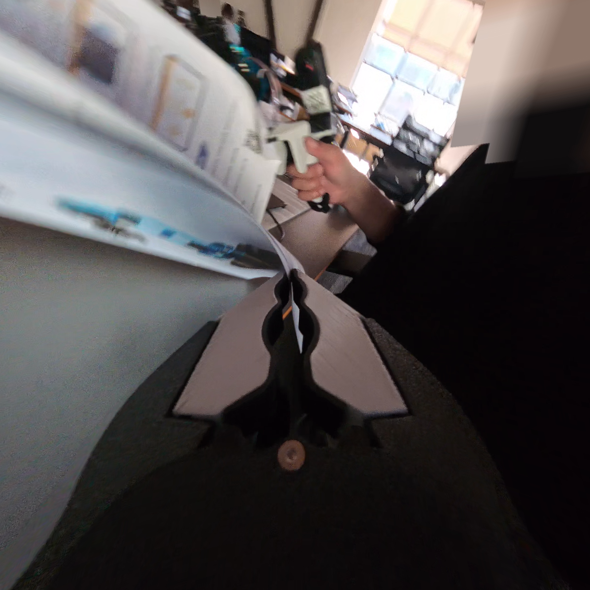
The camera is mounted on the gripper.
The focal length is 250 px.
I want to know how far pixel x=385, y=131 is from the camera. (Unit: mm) 3767 mm.
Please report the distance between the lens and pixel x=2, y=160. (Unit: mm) 145 mm.
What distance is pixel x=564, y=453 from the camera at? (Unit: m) 0.172 m.
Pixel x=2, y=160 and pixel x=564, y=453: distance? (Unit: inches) 16.0 in.
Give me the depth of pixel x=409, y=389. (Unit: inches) 2.7 in.
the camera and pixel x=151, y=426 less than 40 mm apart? No.
